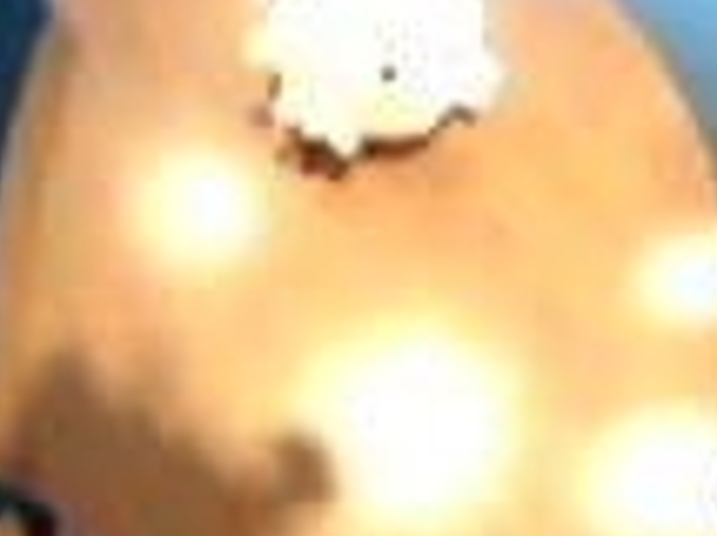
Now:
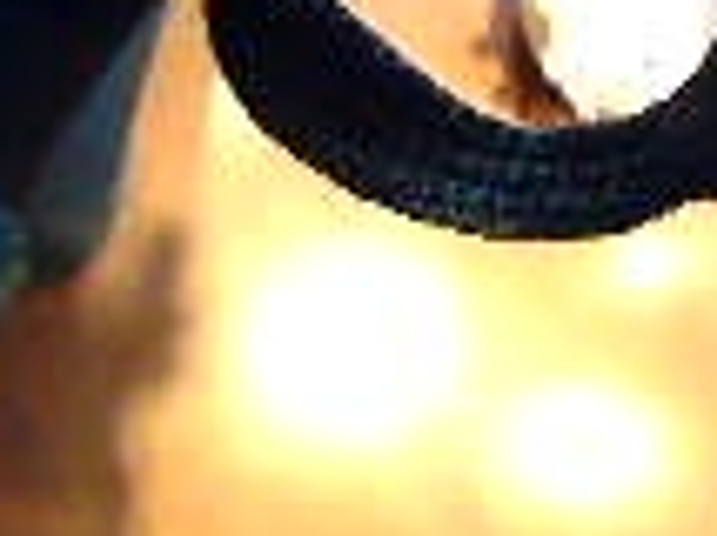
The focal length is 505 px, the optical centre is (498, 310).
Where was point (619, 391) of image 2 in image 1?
[478, 418]
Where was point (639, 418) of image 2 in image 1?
[513, 444]
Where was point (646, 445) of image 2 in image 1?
[529, 473]
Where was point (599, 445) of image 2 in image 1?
[462, 482]
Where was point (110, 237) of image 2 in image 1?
out of view
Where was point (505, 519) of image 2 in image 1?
out of view
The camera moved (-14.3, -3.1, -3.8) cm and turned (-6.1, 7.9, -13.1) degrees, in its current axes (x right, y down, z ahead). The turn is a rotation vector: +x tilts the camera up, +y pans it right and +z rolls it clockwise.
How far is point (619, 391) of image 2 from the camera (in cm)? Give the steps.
Match in image 1: (478, 418)
Lens distortion: small
Corrected for the turn = (478, 418) rotated by (6.1, -7.9, 13.1) degrees = (391, 349)
Shift in x = 391 - 619 = -228 px
Pixels from centre = 391 - 498 = -107 px
Depth = (focal length * move right - pixels from centre * move ahead) / shift = (505 * (-14.3) - (-107) * (-3.8)) / (-228) = (-7221.5 - 406.6) / (-228) = -7628.1 / (-228) = 33.5 cm
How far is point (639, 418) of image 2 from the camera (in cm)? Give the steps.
Match in image 1: (513, 444)
Lens distortion: small
Corrected for the turn = (513, 444) rotated by (6.1, -7.9, 13.1) degrees = (420, 381)
Shift in x = 420 - 639 = -219 px
Pixels from centre = 420 - 498 = -78 px
Depth = (focal length * move right - pixels from centre * move ahead) / shift = (505 * (-14.3) - (-78) * (-3.8)) / (-219) = (-7221.5 - 296.4) / (-219) = -7517.9 / (-219) = 34.3 cm
